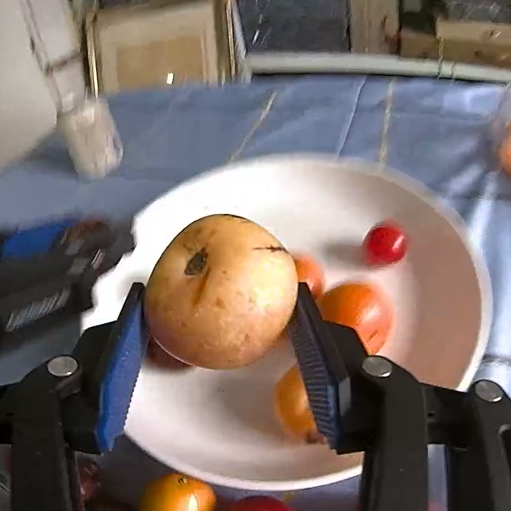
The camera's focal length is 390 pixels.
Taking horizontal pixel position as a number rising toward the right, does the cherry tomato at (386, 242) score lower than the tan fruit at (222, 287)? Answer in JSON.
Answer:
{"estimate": "no"}
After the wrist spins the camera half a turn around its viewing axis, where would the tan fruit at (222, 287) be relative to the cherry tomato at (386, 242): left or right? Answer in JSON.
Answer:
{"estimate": "right"}
